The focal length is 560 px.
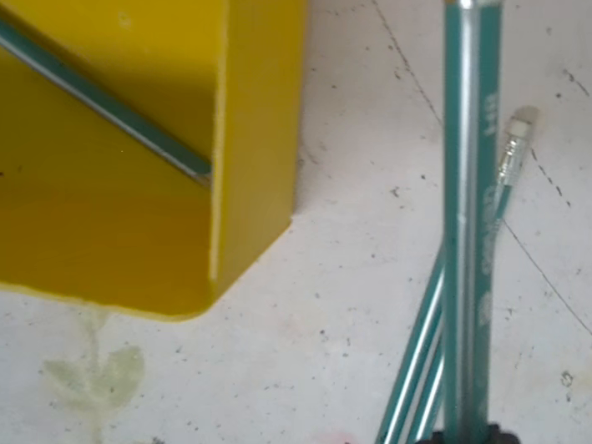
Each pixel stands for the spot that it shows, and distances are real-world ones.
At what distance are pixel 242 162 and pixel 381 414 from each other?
10.5cm

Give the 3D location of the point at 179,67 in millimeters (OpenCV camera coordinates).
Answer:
(-34, -46, 189)

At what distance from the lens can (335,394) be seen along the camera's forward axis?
8.03 inches

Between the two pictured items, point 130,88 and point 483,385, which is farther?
point 130,88

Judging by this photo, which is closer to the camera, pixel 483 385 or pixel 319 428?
pixel 483 385

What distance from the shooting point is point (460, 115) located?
6.6 centimetres

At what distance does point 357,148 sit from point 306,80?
0.085 feet

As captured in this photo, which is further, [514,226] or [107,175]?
[107,175]

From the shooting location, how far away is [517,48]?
159 millimetres

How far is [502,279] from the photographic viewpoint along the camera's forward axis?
0.177 m

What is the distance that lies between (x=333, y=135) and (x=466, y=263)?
0.114 m

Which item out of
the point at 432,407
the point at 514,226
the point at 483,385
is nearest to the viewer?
the point at 483,385

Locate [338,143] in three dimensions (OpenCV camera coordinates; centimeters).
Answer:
(1.5, -2.4, 18.3)

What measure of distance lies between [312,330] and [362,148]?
0.199ft

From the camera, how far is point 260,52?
13.9 centimetres

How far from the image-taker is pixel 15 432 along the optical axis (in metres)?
0.243

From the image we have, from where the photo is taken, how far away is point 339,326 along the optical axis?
19.8 cm

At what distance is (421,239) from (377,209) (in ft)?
0.056

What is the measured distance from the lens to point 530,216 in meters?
0.170

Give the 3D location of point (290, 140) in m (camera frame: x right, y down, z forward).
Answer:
(0.000, -0.023, 0.175)

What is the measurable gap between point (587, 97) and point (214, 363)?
151mm

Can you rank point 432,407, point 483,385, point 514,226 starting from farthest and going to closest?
point 432,407, point 514,226, point 483,385

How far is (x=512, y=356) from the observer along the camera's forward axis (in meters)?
0.182
